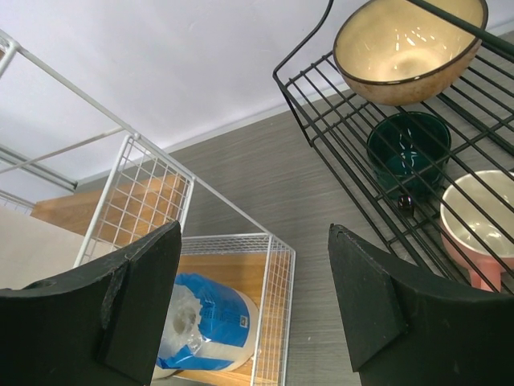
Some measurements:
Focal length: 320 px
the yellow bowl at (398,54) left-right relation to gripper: Right.
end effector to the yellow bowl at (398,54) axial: 25.1 centimetres.
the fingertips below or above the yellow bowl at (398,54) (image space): Below.
